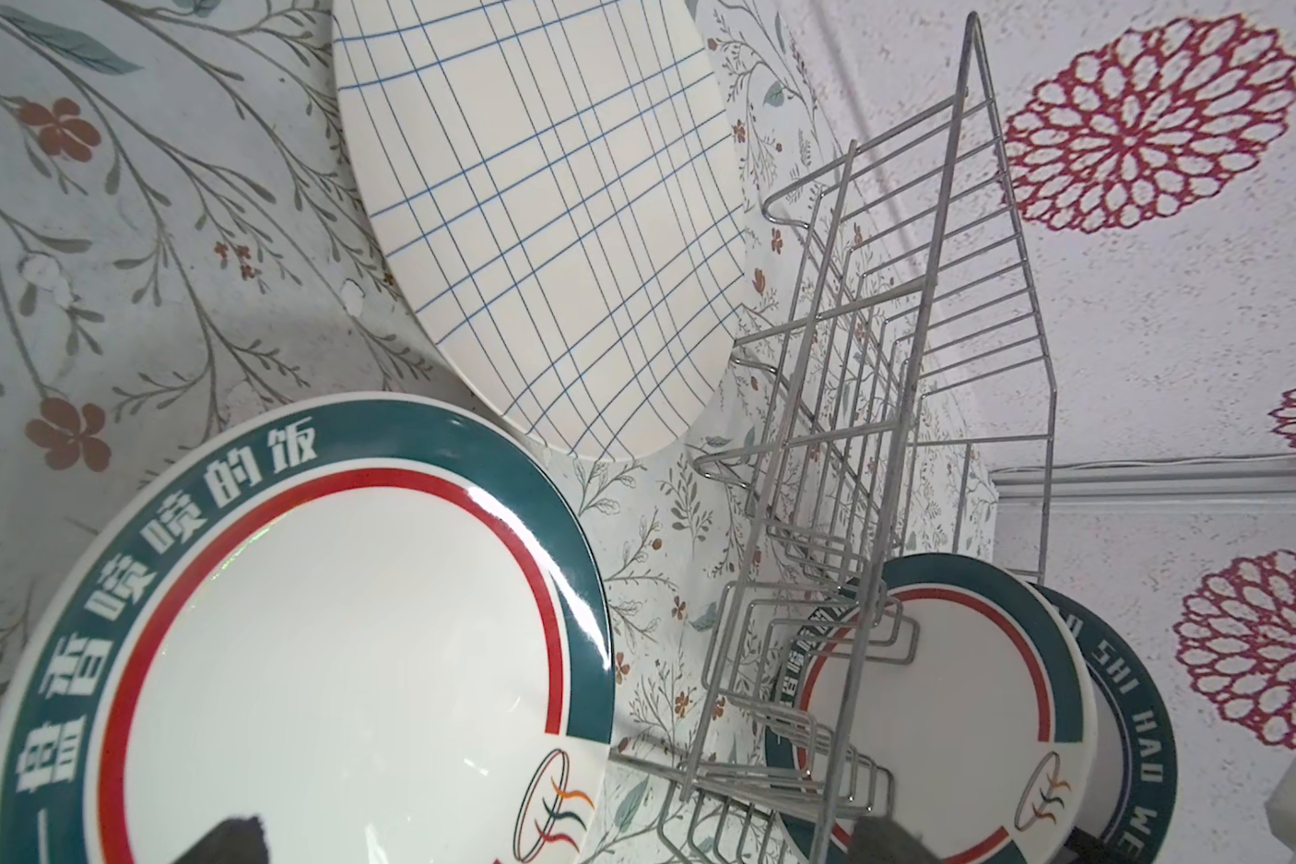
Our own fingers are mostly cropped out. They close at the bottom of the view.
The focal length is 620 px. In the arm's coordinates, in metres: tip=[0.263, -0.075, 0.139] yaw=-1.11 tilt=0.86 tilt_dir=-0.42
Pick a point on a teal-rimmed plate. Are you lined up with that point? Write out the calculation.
Teal-rimmed plate: at (974, 721)
Going straight down, the gripper lands at: (272, 696)
Error right in the image ≈ 0.296 m
Error up in the image ≈ -0.044 m
Image right, in the arm's axes = (cos(yaw), sin(yaw)) = (cos(-1.11), sin(-1.11)) = (0.445, -0.896)
Image up, in the arm's axes = (-sin(yaw), cos(yaw)) = (0.896, 0.445)
Move = error right · image right + error up · image up = 0.296 · (0.445, -0.896) + (-0.044) · (0.896, 0.445) = (0.092, -0.285) m
Goal = tip + move = (0.263, -0.075) + (0.092, -0.285) = (0.355, -0.360) m
Length of the move = √(0.092² + (-0.285)²) = 0.299 m
Lined up (within 0.02 m)? 0.299 ≥ 0.02, so no
